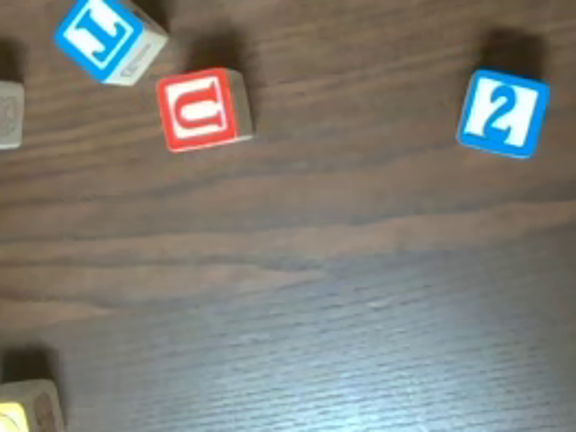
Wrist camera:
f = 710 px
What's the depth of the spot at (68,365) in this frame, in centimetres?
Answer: It's 35.8cm away.
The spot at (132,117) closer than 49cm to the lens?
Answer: Yes.
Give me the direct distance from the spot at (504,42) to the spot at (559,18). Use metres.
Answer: Just about 0.024m.
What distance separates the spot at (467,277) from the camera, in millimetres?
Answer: Somewhere near 313mm.
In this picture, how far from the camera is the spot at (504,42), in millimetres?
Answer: 297mm.
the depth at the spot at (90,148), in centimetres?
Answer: Somewhere near 34.0cm.
